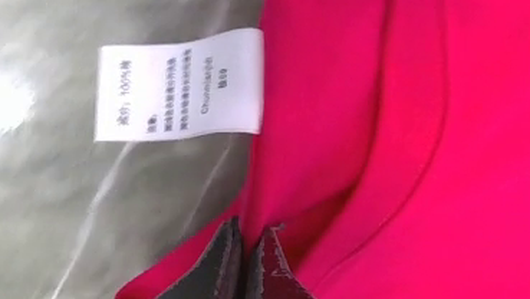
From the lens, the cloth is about 20 centimeters away.
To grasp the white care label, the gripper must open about 3 centimeters.
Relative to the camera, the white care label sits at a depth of 17 centimeters.
